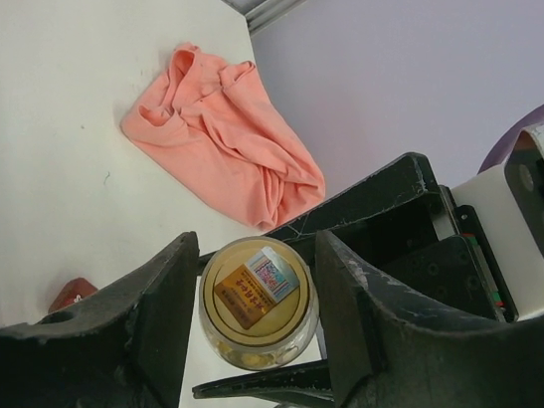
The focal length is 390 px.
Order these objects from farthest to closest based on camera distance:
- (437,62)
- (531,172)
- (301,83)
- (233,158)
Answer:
(301,83), (437,62), (233,158), (531,172)

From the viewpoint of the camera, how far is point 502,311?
0.493 feet

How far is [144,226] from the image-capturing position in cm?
43.6

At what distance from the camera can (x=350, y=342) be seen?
0.297ft

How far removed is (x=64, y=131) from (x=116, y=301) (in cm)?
36.3

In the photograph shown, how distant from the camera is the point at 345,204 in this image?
0.18 meters

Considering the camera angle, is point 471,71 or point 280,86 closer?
point 471,71

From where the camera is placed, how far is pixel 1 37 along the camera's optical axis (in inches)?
14.03

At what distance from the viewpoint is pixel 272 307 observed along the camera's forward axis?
131mm

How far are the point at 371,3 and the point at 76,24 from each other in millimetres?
514

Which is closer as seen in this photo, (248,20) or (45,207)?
(45,207)

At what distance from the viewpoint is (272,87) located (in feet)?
2.66

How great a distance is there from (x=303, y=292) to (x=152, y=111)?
375 millimetres

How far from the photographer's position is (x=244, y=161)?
58.7 centimetres

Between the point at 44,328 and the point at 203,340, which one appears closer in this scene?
the point at 44,328

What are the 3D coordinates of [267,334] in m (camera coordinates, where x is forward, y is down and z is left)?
(0.128, 0.043, 0.002)

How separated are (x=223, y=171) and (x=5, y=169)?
275mm

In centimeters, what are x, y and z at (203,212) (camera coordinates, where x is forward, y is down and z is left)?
(52.3, 1.1, 9.3)

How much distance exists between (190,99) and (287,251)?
18.05 inches

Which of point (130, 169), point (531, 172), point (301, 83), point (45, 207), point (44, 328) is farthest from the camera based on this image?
point (301, 83)

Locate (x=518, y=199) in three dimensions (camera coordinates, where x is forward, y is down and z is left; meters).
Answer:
(0.149, -0.002, -0.094)

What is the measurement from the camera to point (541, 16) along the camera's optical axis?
0.56 m

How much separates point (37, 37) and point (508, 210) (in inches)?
17.61
